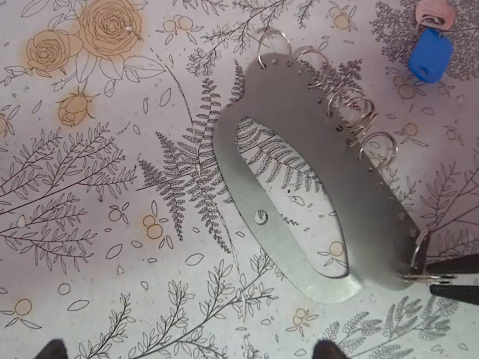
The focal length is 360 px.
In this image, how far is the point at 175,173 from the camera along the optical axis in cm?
21.1

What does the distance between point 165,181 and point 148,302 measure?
63mm

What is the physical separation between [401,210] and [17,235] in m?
0.225

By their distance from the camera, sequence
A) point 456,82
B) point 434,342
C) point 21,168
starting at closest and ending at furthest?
1. point 21,168
2. point 434,342
3. point 456,82

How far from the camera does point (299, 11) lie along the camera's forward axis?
0.799 ft

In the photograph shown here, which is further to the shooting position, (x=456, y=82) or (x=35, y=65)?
(x=456, y=82)

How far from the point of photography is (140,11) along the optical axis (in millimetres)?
222

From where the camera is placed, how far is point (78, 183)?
0.199 meters

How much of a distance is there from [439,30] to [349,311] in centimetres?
18.4

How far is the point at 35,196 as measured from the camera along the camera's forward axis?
0.193m

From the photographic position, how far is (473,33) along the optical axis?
26.6 centimetres

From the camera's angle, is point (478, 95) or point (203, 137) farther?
point (478, 95)

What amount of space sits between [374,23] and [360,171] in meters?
0.099

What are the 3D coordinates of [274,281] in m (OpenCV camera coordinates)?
(0.018, 0.054, 0.214)

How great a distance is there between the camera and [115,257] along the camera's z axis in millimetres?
198

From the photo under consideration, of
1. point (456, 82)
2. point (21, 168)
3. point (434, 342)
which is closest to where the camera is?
point (21, 168)

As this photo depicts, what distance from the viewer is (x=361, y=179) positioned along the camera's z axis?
0.765 ft

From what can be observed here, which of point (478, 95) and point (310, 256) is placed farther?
point (478, 95)

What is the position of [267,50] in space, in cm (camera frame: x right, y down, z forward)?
(1.6, -7.9, 23.5)

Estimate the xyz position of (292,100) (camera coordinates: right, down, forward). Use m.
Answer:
(0.031, -0.047, 0.232)

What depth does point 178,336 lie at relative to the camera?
19.9 centimetres

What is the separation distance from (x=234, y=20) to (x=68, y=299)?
187 mm

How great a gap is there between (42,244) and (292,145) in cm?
15.5
